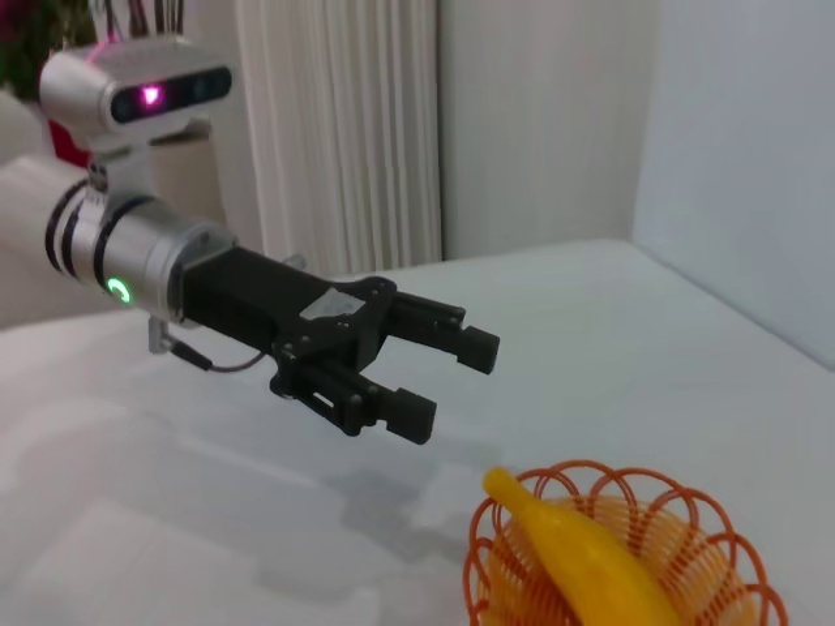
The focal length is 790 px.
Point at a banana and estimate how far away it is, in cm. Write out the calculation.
Location: (587, 556)
Endpoints: (549, 574), (608, 531)
Size in the image = sqrt((608 - 549)^2 + (574 - 531)^2) = 73 px
Physical size ≈ 3.3 cm
Distance = focal length * physical size / size in the image = 790 * 3.3 / 73 = 35.7 cm
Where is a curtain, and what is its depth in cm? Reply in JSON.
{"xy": [341, 131], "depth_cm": 142.4}
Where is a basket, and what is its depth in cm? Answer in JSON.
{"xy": [711, 502], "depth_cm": 36.1}
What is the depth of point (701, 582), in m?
0.356
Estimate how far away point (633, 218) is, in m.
0.788
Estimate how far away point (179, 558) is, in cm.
41.6
